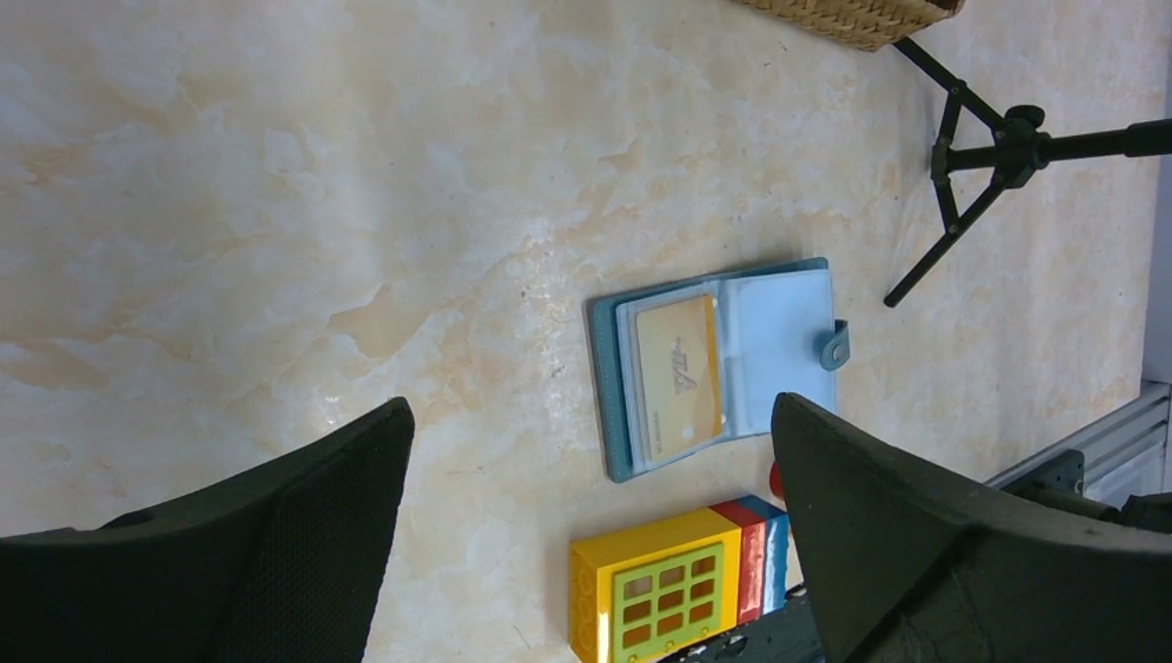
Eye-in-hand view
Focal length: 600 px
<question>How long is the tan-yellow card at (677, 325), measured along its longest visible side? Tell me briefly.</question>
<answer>The longest side of the tan-yellow card at (677, 325) is approximately 85 mm.</answer>
